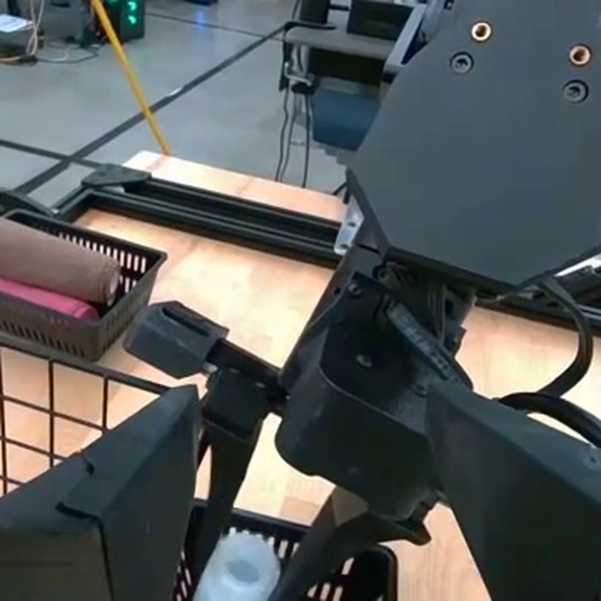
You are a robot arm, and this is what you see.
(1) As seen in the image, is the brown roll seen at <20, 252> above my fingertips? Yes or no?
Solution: Yes.
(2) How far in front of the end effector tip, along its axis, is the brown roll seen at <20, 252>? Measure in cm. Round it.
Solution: About 30cm, forward only.
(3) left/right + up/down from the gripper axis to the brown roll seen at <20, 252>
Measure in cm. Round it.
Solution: Move 19cm to the left and 5cm down.
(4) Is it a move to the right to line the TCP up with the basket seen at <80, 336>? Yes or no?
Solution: No.
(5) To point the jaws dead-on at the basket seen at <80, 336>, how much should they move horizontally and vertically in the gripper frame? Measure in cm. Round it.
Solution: Go 15cm to the left and 10cm down.
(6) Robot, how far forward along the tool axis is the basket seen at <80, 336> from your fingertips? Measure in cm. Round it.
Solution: Roughly 28cm.
